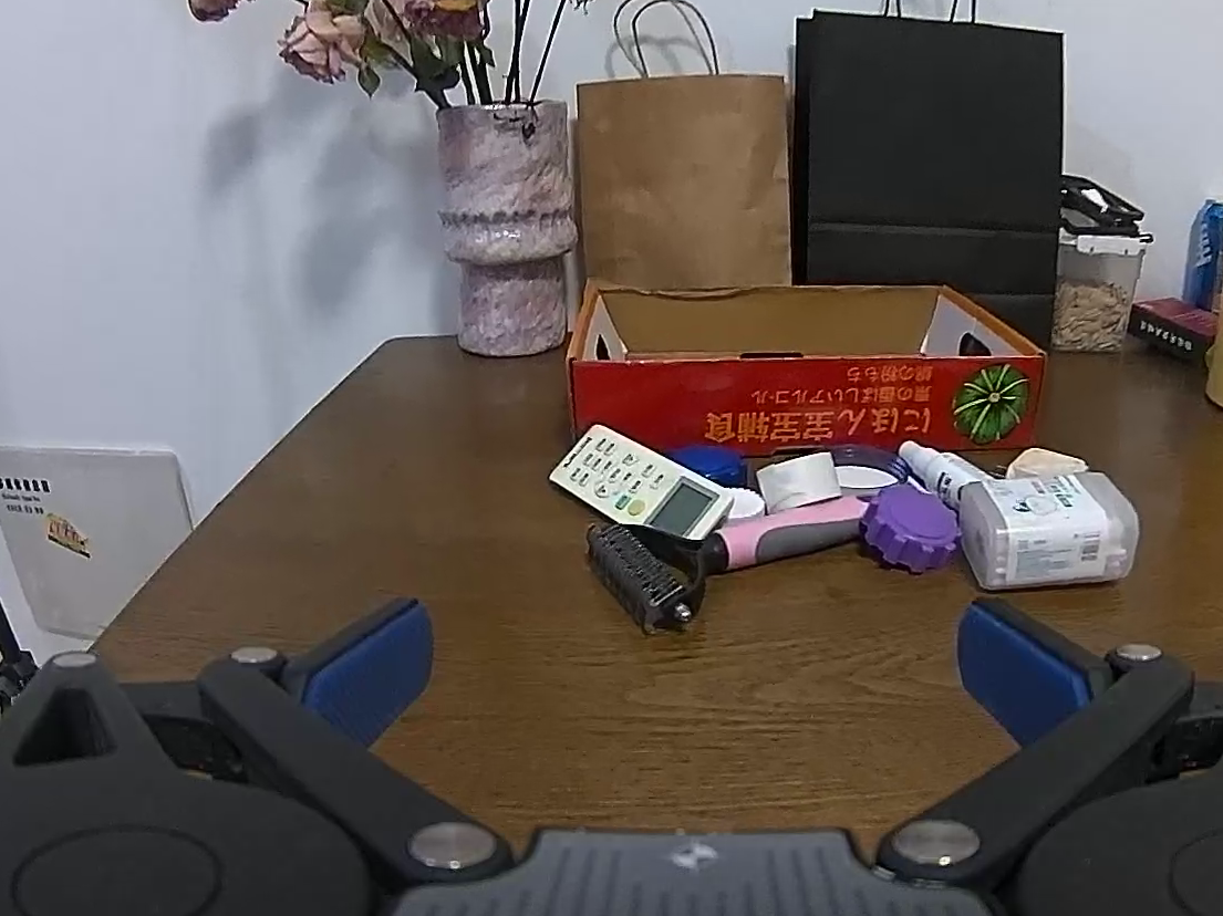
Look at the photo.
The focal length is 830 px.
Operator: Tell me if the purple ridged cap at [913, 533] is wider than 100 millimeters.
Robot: no
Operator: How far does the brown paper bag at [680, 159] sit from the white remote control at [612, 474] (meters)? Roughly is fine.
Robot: 0.40 meters
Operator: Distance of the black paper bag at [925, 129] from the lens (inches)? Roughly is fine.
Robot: 29 inches
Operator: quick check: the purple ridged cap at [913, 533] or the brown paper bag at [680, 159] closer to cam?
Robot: the purple ridged cap
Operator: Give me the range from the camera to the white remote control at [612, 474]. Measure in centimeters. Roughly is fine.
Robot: 49 centimeters
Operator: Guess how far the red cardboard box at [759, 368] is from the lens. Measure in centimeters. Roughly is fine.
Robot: 54 centimeters
